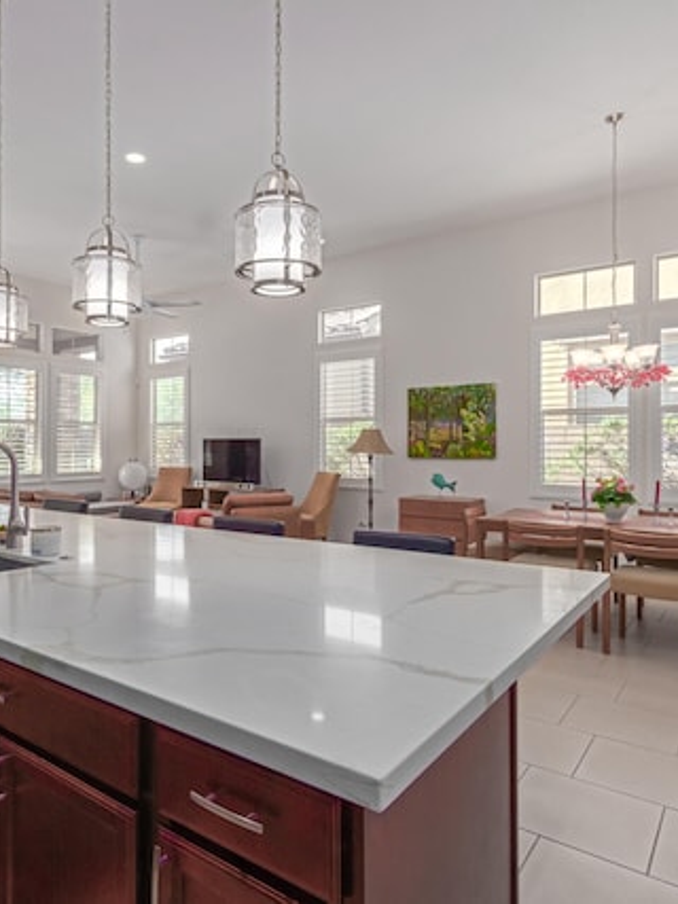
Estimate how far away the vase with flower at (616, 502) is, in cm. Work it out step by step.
Edge pixels: (613, 475), (613, 523)
True span ≈ 30.9 cm
Span in pixels = 523 - 475 = 48 px
Focal length ≈ 640 px
Distance = focal length × true span / span in pixels = 640 × 30.9 / 48 = 412.0 cm
